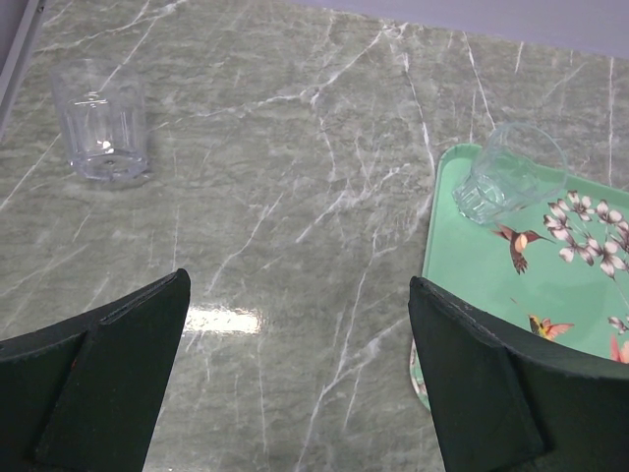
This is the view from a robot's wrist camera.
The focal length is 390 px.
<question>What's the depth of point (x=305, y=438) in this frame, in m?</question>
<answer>0.344 m</answer>
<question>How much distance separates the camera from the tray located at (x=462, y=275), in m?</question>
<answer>0.415 m</answer>
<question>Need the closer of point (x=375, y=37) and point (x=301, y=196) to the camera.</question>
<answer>point (x=301, y=196)</answer>
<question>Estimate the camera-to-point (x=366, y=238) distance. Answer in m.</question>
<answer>0.417 m</answer>
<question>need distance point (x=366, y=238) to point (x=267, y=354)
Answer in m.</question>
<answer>0.158 m</answer>
